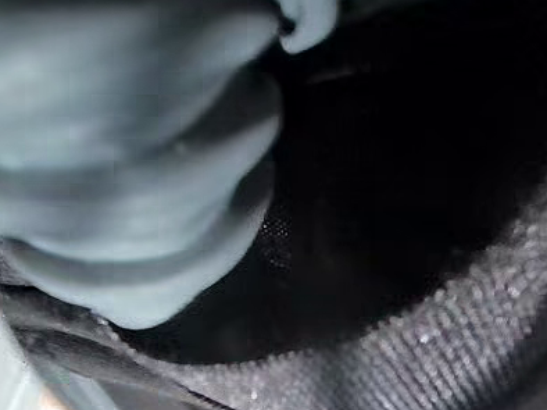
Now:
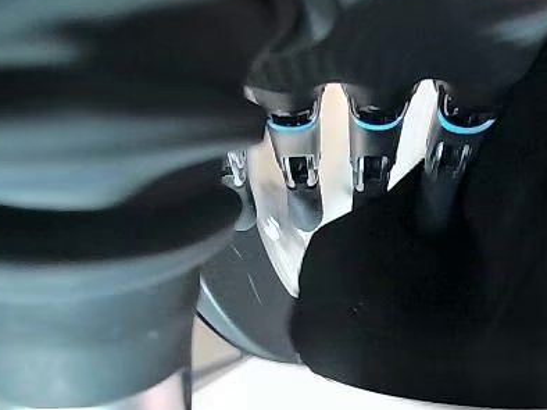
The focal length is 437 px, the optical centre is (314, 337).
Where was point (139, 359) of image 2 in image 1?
moved
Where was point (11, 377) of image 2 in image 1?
moved
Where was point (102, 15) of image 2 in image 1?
moved
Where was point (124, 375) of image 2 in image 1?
moved
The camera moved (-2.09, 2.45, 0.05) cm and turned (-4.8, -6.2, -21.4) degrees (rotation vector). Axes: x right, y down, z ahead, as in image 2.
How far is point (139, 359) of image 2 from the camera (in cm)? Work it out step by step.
In image 1: it moved, so can't triangulate
Depth by eye ≈ 8.1 cm
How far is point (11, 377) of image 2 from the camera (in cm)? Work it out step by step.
In image 1: it moved, so can't triangulate
Depth by eye ≈ 7.6 cm
